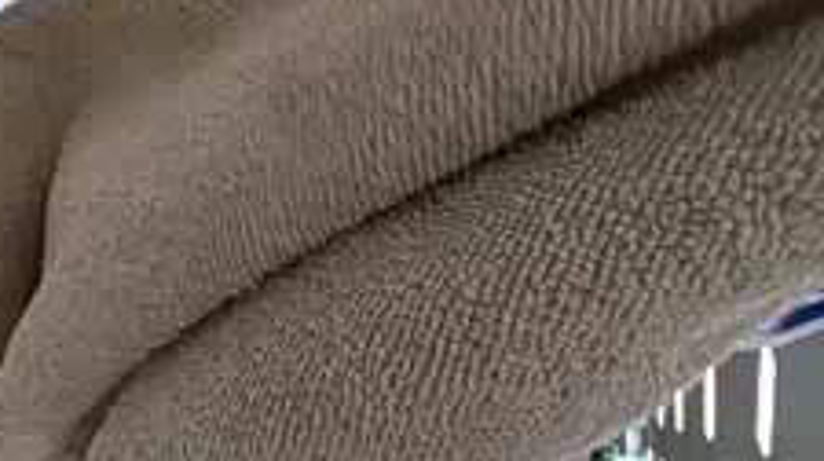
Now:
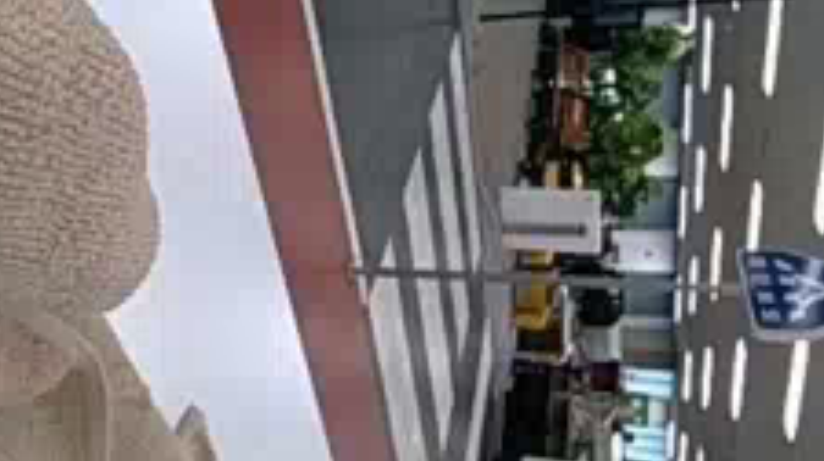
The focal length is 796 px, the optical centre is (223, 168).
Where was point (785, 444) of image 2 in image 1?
out of view
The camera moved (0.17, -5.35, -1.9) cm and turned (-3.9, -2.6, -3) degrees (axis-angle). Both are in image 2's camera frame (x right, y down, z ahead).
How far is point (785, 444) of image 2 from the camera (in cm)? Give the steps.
In image 1: out of view, so can't triangulate
Depth ~ 680.0 cm
